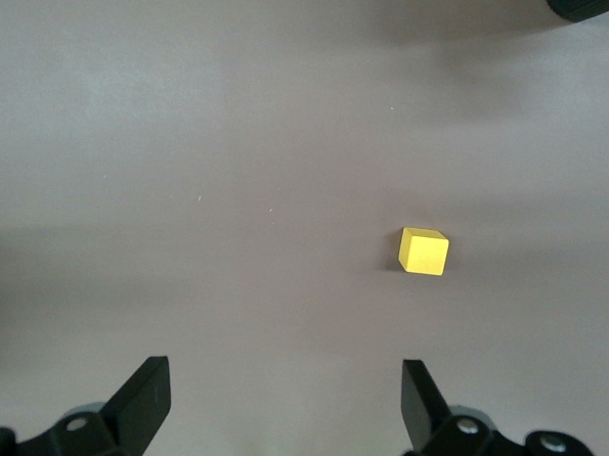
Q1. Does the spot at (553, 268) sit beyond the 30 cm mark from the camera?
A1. yep

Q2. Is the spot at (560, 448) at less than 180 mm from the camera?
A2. yep

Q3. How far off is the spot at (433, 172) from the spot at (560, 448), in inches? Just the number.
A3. 18.7

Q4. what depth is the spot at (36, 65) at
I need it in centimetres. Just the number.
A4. 51.4

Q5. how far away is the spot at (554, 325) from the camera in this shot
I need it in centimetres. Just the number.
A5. 58.4

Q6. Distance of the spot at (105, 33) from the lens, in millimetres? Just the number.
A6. 502

